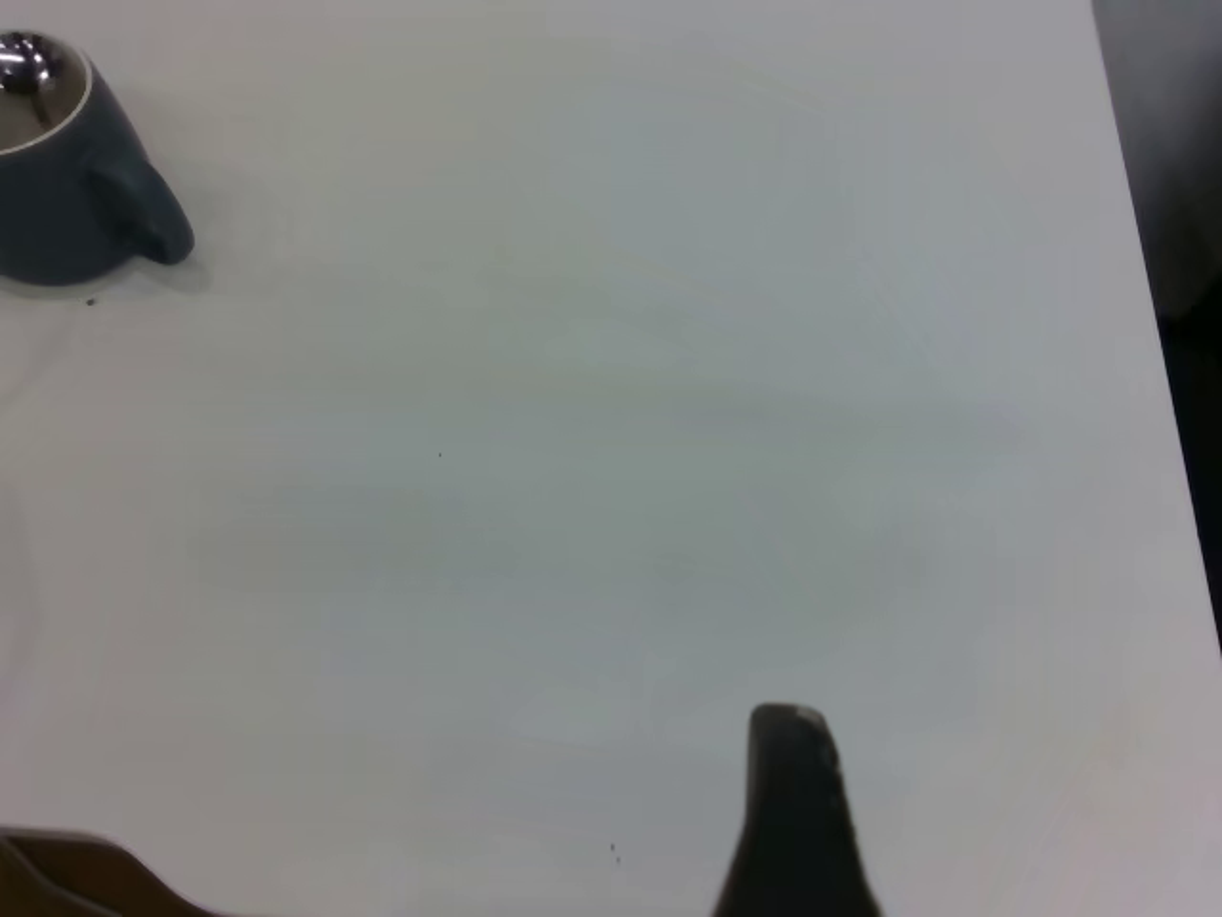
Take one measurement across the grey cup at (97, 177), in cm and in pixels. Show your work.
Physical size ≈ 9.5 cm
Endpoints: (97, 69), (97, 277)
Size in pixels = 277 - 69 = 208 px
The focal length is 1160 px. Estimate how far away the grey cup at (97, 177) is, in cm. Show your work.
Depth = focal length × physical size / size in pixels = 1160 × 9.5 / 208 = 53.0 cm
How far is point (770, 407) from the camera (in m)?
0.535
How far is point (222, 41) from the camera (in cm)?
63.0
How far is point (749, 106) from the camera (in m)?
0.621
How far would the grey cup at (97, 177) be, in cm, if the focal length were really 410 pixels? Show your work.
Depth = focal length × physical size / size in pixels = 410 × 9.5 / 208 = 18.7 cm
